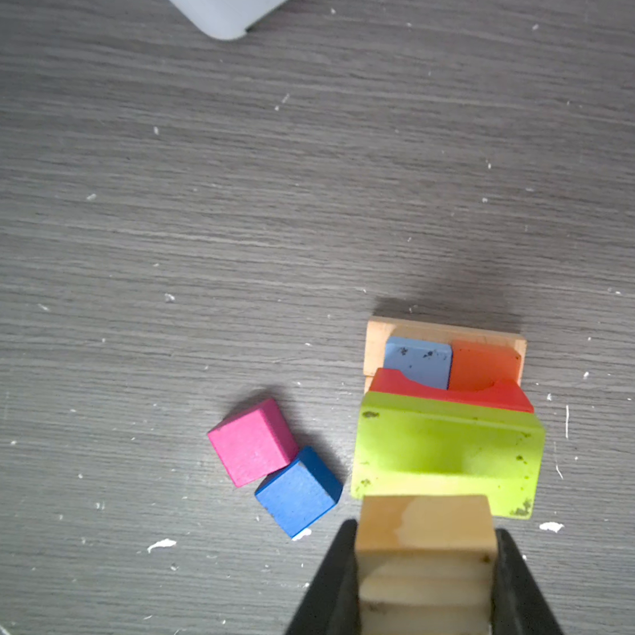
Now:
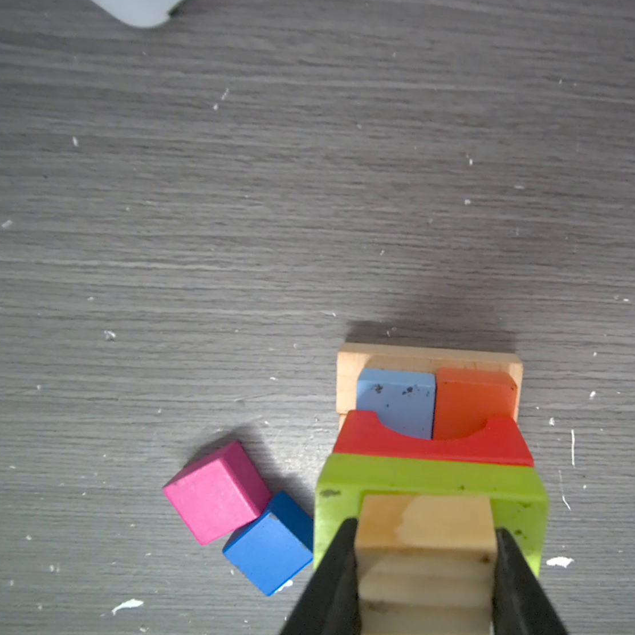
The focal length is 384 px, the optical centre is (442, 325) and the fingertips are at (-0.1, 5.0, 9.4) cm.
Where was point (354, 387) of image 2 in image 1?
[381, 350]
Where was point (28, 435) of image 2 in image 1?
[90, 382]
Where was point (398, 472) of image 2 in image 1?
[422, 407]
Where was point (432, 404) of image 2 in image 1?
[448, 367]
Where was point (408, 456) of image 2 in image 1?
[429, 398]
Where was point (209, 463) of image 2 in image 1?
[248, 414]
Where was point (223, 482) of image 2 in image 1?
[260, 430]
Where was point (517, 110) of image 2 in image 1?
[530, 124]
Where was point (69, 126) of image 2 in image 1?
[153, 117]
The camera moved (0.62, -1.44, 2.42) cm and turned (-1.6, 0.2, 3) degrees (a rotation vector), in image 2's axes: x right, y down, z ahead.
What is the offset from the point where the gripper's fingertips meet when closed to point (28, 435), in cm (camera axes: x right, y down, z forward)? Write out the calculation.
In image 1: (90, 382)
Lens distortion: small
Corrected for the turn = (90, 382) rotated by (1.6, -0.2, -3) degrees = (92, 390)
Parallax in x = 92 − 28 = 64 px
Pixels from centre = 92 − 442 = -350 px
Depth = (focal length × move right − pixels from centre × move ahead) ÷ parallax = (384 × 0.62 − (-350) × 2.42) ÷ 64 = (238.08 − (-847)) ÷ 64 = 1085.08 ÷ 64 = 17.0 cm
Right of the camera ≈ -18.4 cm
Down from the camera ≈ 4.5 cm
Offset = (right, down, depth) − fingertips = (-18.4, 4.5, 17.0) − (-0.1, 5.0, 9.4) = (-18.3, -0.5, 7.6) cm
Between the fingers? no
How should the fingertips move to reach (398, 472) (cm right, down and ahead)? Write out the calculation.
In image 1: (422, 407)
Lens distortion: small
Corrected for the turn = (422, 407) rotated by (1.6, -0.2, -3) degrees = (425, 397)
Parallax in y = 397 − 472 = -75 px
Pixels from centre = 397 − 325 = 72 px
Depth = (focal length × move down − pixels from centre × move ahead) ÷ parallax = (384 × (-1.44) − 72 × 2.42) ÷ (-75) = (-552.96 − 174.24) ÷ (-75) = -727.2 ÷ (-75) = 9.7 cm
Right of the camera ≈ -1.1 cm
Down from the camera ≈ 3.5 cm
Offset = (right, down, depth) − fingertips = (-1.1, 3.5, 9.7) − (-0.1, 5.0, 9.4) = (-1.0, -1.5, 0.3) cm
Between the fingers? maybe
